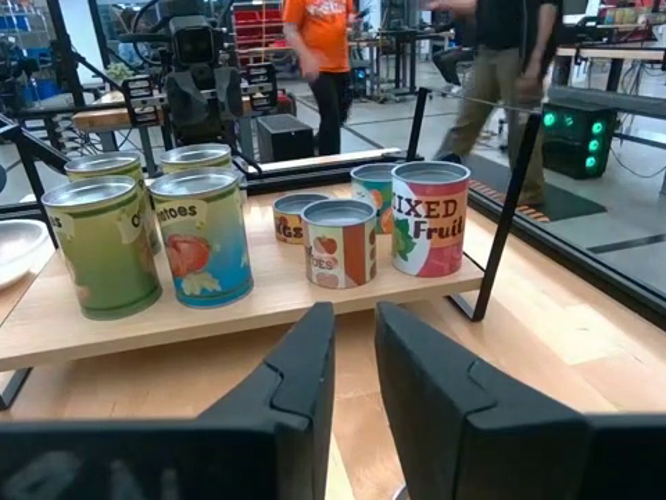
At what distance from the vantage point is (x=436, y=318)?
1.354 feet

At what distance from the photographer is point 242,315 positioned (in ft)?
1.174

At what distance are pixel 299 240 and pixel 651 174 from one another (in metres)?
3.112

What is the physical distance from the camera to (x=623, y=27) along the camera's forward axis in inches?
99.76

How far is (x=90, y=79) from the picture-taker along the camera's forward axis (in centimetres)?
206.1

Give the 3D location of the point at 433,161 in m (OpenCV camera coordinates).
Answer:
(0.088, -0.077, 0.397)

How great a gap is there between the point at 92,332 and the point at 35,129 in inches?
67.40

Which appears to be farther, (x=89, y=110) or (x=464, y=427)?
(x=89, y=110)

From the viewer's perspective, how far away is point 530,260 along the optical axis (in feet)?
1.644

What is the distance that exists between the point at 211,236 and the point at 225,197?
0.105 ft

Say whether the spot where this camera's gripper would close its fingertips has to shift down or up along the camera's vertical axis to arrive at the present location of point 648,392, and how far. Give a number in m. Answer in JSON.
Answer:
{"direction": "down", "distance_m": 0.082}

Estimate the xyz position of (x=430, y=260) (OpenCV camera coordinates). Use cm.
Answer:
(8.4, 0.9, 38.9)

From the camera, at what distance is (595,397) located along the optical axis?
0.319m

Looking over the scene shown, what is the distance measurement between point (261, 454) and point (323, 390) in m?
0.034

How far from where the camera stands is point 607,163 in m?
2.980

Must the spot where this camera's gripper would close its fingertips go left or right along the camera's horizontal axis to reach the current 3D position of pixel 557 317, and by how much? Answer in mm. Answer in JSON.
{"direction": "right", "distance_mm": 193}

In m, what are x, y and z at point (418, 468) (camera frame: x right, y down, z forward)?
(0.015, 0.037, 0.077)

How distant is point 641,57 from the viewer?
7.645 ft

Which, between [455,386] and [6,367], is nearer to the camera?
[455,386]

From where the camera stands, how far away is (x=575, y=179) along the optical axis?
2.799 meters

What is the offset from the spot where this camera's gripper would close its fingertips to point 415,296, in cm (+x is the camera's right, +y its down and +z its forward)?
(6.3, 2.1, 27.6)

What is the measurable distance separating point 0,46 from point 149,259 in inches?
168.63

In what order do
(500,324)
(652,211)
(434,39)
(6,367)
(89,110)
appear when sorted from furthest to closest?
(434,39) > (652,211) > (89,110) > (500,324) > (6,367)

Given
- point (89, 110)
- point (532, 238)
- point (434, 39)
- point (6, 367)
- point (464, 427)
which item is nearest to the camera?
point (464, 427)

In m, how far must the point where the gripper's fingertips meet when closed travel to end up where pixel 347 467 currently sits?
0.205

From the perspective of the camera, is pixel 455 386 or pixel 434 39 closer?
pixel 455 386

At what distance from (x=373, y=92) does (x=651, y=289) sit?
14.520 feet
